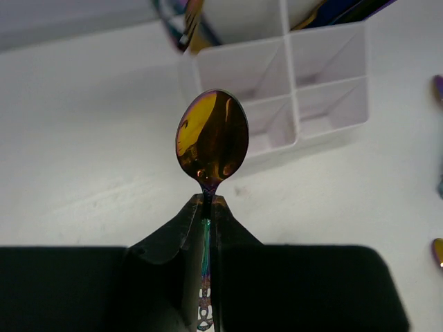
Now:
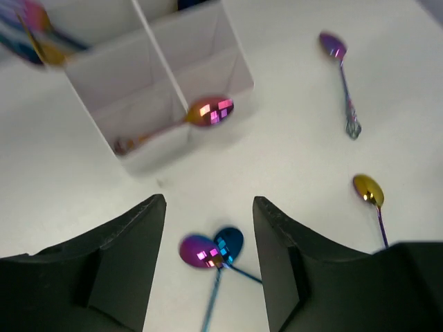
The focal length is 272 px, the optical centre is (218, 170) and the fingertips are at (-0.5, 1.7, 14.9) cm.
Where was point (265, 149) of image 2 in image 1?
[351, 184]
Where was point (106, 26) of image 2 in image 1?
[239, 22]
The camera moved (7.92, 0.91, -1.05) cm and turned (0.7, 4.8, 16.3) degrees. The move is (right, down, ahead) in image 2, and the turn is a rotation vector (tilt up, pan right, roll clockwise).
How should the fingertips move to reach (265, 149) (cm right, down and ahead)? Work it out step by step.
In image 1: (351, 184)
Lens distortion: small
Corrected for the turn = (351, 184) rotated by (-0.7, -4.8, -16.3) degrees = (323, 153)
Shift in x = 323 − 265 = 58 px
Pixels from centre = 323 − 218 = 105 px
Depth = (focal length × move right − pixels from centre × move ahead) ÷ shift = (272 × 7.92 − 105 × (-1.05)) ÷ 58 = (2154.24 − (-110.25)) ÷ 58 = 2264.49 ÷ 58 = 39.0 cm
Right of the camera = (x − centre x) × depth ÷ focal length = (265 − 218) × 39.0 ÷ 272 = 6.7 cm
Down from the camera = (y − centre y) × depth ÷ focal length = (149 − 170) × 39.0 ÷ 272 = -3.0 cm
Offset = (right, down, depth) − fingertips = (6.7, -3.0, 39.0) − (-0.5, 1.7, 14.9) = (7.2, -4.7, 24.1) cm
Would closing now pinch that exact spot? no
